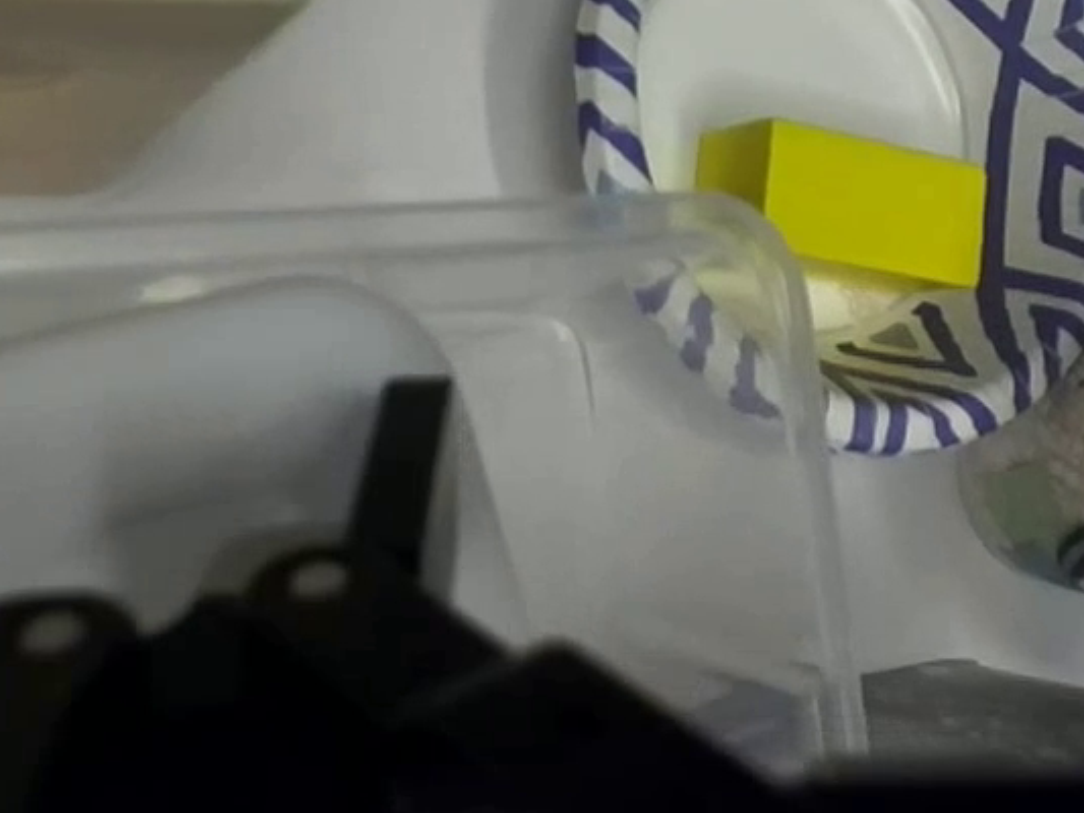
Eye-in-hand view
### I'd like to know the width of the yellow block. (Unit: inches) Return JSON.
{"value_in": 1.1}

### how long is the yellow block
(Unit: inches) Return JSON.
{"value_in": 2.7}

